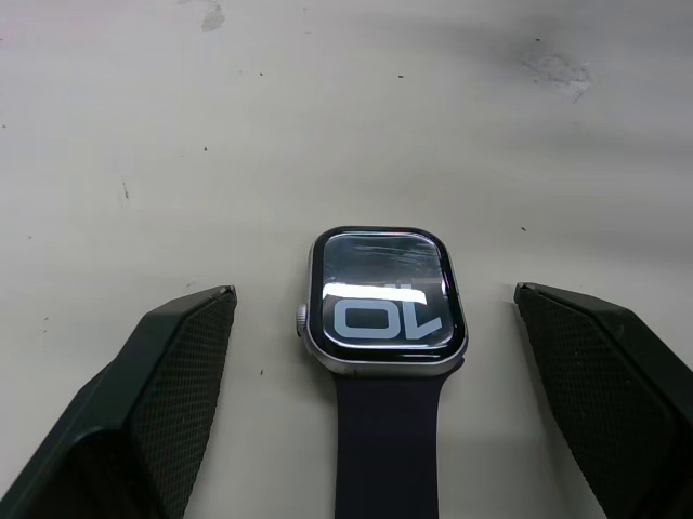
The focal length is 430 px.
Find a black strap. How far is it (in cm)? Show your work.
Position in the image: (388, 415)
Edges: (338, 446), (436, 445)
Span in the image = √((436 − 338)² + (446 − 445)²) = 98 px
True span ≈ 1.9 cm
Distance = focal length × true span / span in the image = 430 × 1.9 / 98 = 8.3 cm
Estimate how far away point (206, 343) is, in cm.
8.4
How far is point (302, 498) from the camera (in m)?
0.088
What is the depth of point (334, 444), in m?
0.093
